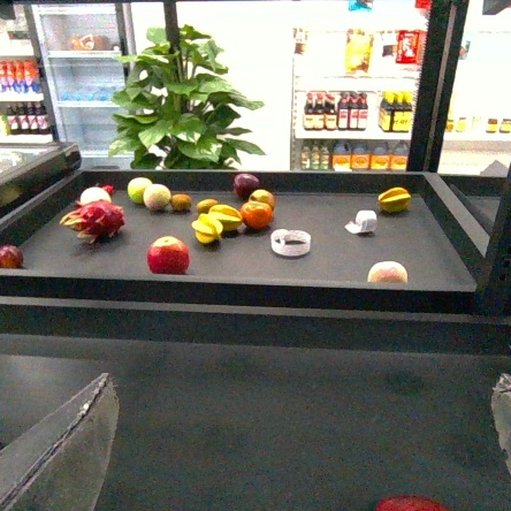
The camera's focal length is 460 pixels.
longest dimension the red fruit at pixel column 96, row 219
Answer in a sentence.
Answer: It comes to about 13.5cm.
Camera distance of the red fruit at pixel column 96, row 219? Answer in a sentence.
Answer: The red fruit at pixel column 96, row 219 sits about 118.7cm away.
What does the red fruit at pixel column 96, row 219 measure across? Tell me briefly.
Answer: Just about 9.2cm.
